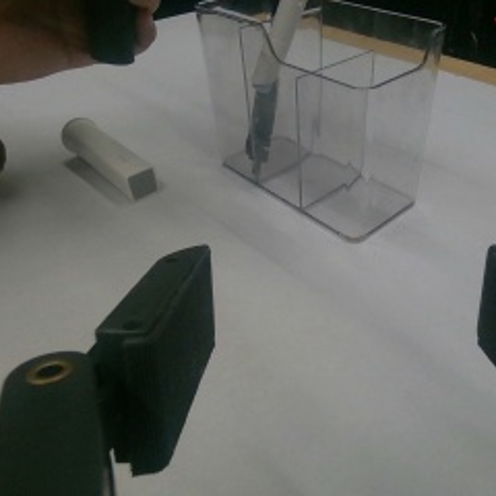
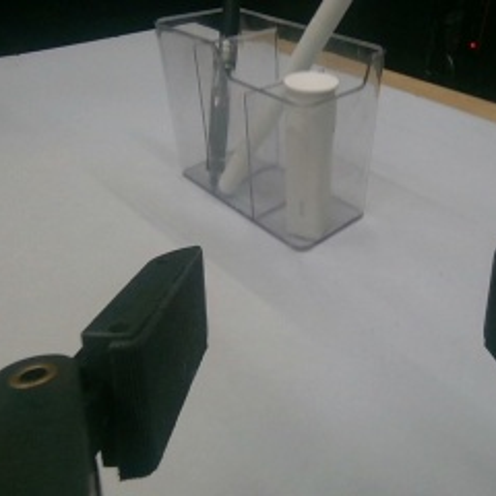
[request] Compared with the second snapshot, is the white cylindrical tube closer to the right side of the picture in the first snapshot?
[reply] no
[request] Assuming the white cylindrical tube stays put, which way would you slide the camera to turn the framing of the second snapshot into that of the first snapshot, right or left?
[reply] right
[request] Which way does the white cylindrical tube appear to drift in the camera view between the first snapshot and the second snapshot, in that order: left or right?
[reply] right
